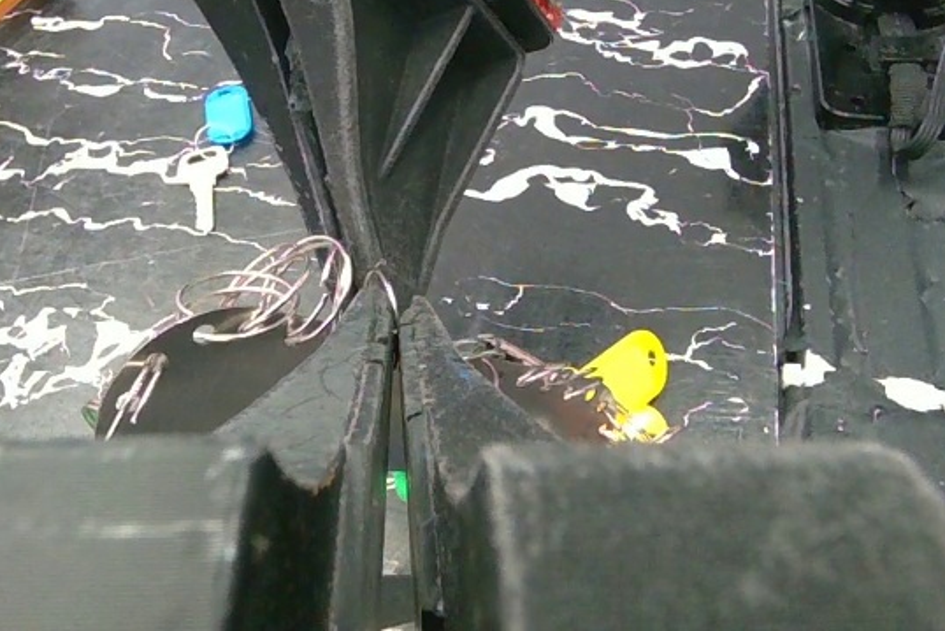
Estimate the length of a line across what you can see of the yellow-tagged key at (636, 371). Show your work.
Physical span ≈ 2.1 cm
Edges: (611, 346), (658, 394)
Span in the image = √((658 - 611)² + (394 - 346)²) = 67 px
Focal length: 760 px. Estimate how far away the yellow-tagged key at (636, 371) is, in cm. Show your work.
Depth = focal length · physical span / span in the image = 760 · 2.1 / 67 = 23.8 cm
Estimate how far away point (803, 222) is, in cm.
30.0
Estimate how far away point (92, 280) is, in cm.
31.7
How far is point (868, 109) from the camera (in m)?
0.33
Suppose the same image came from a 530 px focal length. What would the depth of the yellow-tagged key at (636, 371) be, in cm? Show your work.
Depth = focal length · physical span / span in the image = 530 · 2.1 / 67 = 16.6 cm
